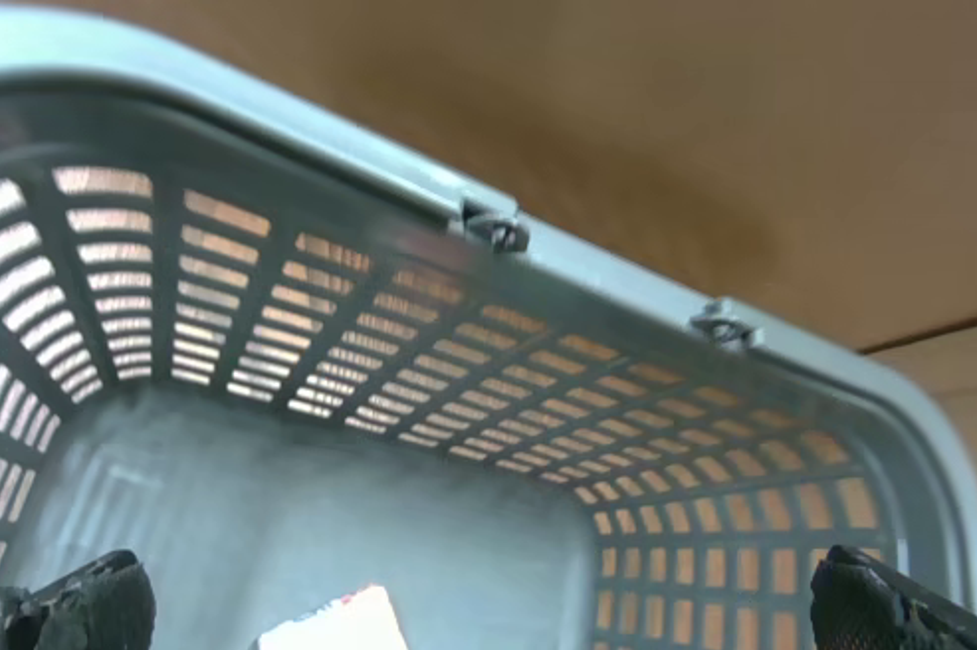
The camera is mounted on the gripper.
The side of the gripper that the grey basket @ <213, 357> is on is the left.
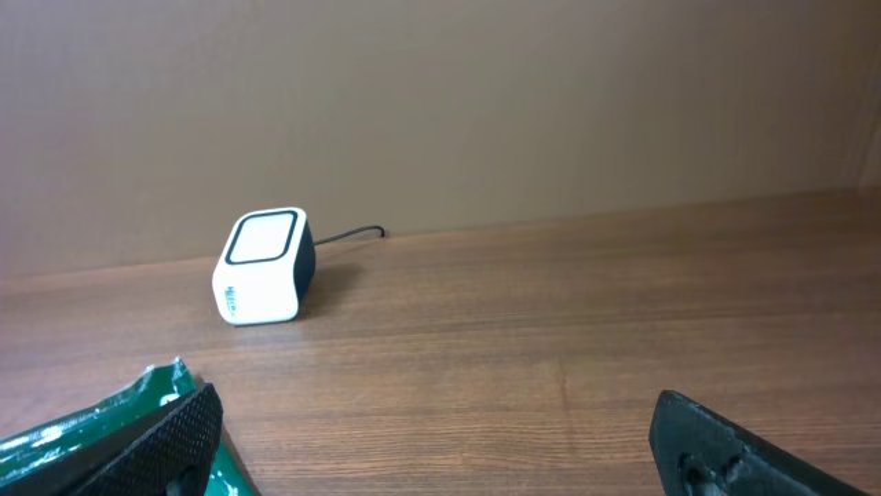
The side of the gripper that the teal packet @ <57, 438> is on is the left.
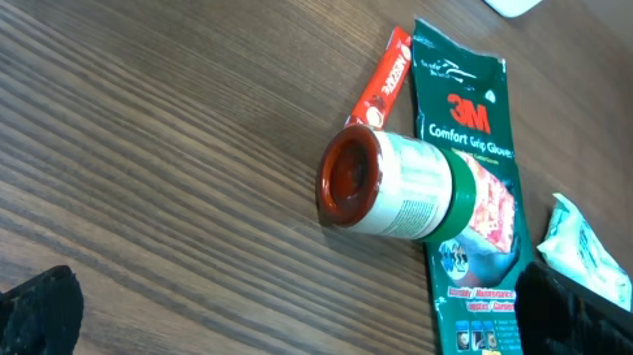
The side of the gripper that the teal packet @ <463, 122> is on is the right.
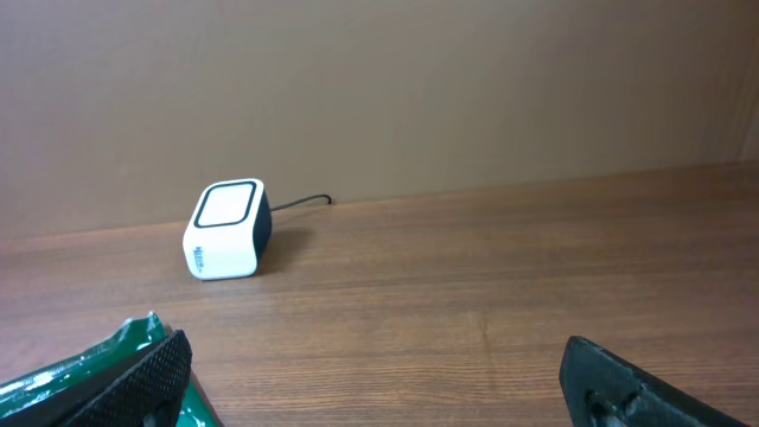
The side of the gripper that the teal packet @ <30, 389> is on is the left.
